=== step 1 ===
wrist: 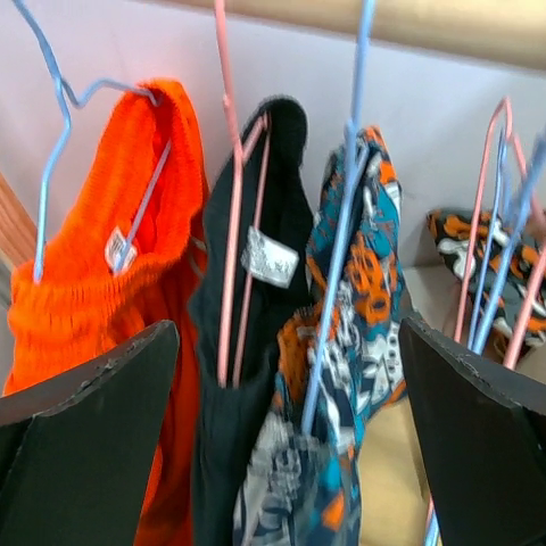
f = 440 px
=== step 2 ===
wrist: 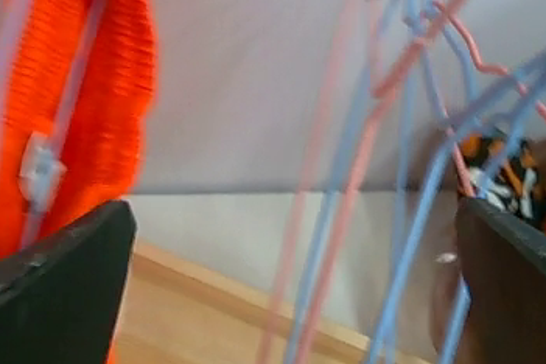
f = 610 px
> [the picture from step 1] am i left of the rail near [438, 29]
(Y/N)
Y
